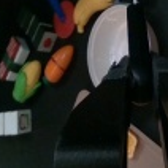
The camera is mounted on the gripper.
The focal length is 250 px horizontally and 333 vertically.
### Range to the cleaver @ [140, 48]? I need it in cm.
13.1 cm

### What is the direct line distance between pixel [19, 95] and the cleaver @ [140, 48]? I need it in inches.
19.4 in

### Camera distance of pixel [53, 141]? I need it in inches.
22.7 in

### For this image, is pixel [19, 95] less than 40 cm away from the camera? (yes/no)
no

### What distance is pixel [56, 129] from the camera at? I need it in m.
0.571 m

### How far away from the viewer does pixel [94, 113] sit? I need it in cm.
8.8 cm

